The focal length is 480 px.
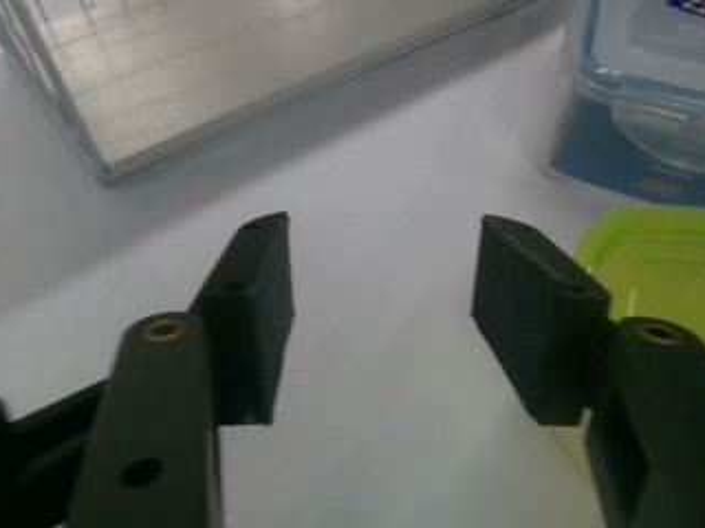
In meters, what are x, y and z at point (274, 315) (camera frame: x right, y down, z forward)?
(-0.015, 0.010, 0.094)

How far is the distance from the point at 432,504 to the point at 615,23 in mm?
230

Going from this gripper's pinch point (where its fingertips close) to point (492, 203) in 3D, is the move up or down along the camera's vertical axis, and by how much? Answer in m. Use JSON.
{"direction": "up", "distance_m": 0.034}

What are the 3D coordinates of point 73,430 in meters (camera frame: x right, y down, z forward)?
(-0.041, 0.025, 0.071)

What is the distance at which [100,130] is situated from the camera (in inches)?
9.70

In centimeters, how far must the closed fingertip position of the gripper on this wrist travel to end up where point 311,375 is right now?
9.1

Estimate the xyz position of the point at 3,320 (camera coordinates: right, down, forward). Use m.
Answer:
(-0.145, 0.023, 0.197)

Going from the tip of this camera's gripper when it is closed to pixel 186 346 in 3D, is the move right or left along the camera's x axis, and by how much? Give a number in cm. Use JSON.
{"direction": "left", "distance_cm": 3.5}

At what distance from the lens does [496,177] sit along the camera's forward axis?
0.26 metres

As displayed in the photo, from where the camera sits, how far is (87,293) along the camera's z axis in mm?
206

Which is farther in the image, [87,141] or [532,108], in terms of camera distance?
[532,108]

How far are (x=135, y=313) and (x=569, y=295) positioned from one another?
0.18m

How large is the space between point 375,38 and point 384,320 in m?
0.20

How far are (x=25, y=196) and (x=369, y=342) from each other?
0.604 ft

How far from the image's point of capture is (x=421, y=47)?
1.084 ft

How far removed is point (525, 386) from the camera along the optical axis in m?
0.09

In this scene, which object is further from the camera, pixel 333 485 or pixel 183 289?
pixel 183 289

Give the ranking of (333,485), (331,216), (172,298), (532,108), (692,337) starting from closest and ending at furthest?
1. (692,337)
2. (333,485)
3. (172,298)
4. (331,216)
5. (532,108)

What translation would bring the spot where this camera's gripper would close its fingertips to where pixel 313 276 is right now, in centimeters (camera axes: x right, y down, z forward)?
(-2.7, 0.3, 10.5)

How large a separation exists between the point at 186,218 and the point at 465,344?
143 mm

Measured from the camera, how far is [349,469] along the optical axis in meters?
0.17

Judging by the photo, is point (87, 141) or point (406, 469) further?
point (87, 141)

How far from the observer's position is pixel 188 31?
11.96 inches

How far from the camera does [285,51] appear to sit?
0.29m

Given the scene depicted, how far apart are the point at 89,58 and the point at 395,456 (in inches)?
11.11

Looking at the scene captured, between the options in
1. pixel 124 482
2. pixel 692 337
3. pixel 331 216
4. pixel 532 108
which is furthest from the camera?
pixel 532 108

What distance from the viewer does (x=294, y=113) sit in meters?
0.28
